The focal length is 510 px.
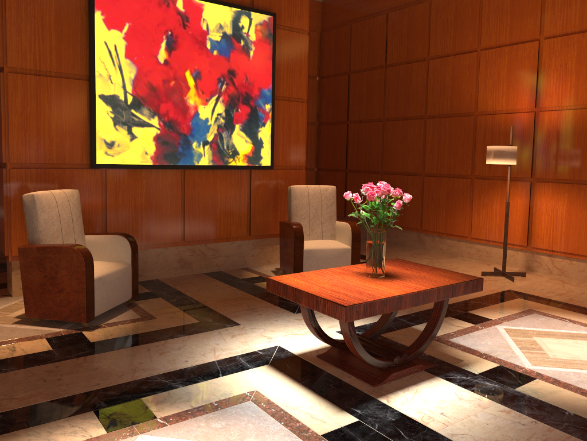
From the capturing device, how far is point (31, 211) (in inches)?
150

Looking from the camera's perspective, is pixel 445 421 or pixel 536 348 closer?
pixel 445 421

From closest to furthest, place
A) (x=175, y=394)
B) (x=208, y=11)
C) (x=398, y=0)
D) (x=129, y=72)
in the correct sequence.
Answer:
(x=175, y=394) < (x=129, y=72) < (x=208, y=11) < (x=398, y=0)

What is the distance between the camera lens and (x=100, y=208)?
4778 mm

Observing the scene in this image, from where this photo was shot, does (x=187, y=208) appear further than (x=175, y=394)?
Yes

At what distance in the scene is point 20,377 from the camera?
2860 millimetres

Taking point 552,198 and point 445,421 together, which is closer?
point 445,421

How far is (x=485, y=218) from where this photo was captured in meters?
6.38

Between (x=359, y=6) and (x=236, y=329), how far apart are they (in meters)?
6.16

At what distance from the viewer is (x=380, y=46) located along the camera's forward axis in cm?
773

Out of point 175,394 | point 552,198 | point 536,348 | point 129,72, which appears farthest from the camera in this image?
point 552,198

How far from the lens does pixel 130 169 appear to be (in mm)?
4934

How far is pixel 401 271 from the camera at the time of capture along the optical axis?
333 cm

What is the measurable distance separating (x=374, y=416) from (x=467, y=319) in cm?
186

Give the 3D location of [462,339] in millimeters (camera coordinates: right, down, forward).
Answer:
(1202, 992, 3618)

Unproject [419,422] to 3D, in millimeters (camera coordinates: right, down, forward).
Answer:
(610, 1075, 2461)

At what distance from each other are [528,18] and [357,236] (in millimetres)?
3256

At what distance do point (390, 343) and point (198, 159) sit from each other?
2789 millimetres

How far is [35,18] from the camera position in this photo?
4.34 meters

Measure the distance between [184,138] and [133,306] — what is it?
1782mm

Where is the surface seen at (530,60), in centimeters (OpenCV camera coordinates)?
(273, -160, 585)

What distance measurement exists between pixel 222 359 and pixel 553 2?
520 centimetres

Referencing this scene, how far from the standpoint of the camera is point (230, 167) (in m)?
5.48
